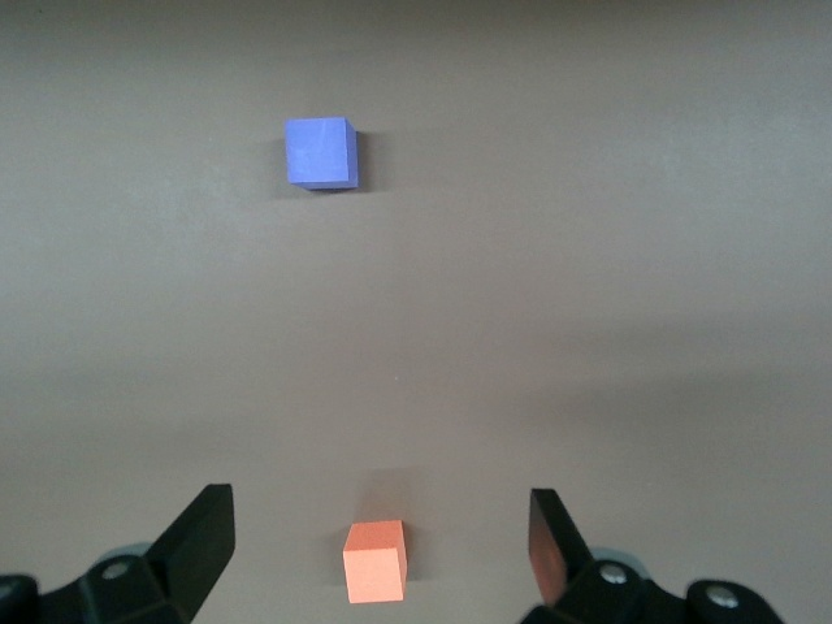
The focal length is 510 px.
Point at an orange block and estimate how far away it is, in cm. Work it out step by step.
Position in the image: (375, 560)
Opposite edges: (343, 564), (405, 560)
Size in pixels = √((405 - 343)² + (564 - 560)²) = 62 px
True size ≈ 6.8 cm
Distance from the camera = focal length × true size / size in pixels = 510 × 6.8 / 62 = 55.9 cm
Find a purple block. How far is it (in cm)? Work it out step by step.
Position in the image: (320, 151)
Opposite edges: (285, 155), (358, 152)
Size in pixels = √((358 - 285)² + (155 - 152)²) = 73 px
True size ≈ 7.3 cm
Distance from the camera = focal length × true size / size in pixels = 510 × 7.3 / 73 = 51.0 cm
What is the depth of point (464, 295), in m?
0.557
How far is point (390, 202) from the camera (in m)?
0.546
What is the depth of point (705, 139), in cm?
52.5
